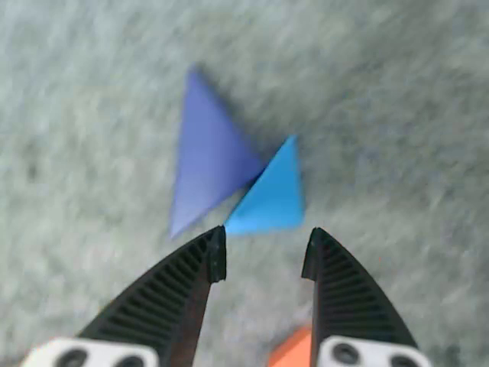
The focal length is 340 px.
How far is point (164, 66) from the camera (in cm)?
14.0
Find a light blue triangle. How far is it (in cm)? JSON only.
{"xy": [271, 196], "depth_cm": 13.6}
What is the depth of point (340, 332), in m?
0.081
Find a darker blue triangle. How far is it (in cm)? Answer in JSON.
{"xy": [205, 156], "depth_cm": 13.5}
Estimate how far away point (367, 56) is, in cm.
13.3
